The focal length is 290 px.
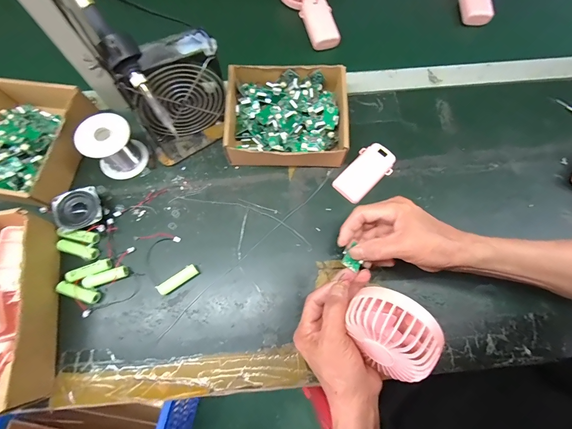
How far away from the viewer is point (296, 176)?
1.384 ft

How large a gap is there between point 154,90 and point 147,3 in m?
0.425

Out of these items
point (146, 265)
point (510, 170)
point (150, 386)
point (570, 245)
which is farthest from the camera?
point (510, 170)

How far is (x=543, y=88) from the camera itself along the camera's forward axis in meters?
0.460

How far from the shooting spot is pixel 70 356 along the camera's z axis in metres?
0.348

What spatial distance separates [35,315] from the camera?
0.327 m

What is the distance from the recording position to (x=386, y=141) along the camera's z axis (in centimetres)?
45.4

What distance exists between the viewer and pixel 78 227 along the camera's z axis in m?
0.376

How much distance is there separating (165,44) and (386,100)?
32.2cm

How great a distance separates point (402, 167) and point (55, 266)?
1.579ft

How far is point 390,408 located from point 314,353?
0.209m

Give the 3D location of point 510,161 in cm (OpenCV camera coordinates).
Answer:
(32.8, -7.8, 43.0)

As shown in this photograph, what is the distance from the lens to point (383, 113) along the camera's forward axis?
0.457 meters

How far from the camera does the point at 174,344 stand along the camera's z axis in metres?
0.353

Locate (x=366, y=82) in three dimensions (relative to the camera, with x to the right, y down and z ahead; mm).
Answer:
(131, -216, 482)

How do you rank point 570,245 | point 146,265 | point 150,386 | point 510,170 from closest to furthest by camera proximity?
1. point 570,245
2. point 150,386
3. point 146,265
4. point 510,170

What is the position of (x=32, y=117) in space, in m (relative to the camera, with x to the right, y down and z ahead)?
(-0.376, -0.144, 0.437)

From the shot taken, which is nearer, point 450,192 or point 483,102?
point 450,192

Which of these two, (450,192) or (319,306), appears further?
(450,192)

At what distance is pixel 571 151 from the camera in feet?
1.430

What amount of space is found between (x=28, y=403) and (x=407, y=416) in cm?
44.3

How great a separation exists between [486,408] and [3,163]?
27.73 inches

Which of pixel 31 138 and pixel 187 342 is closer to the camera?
pixel 187 342
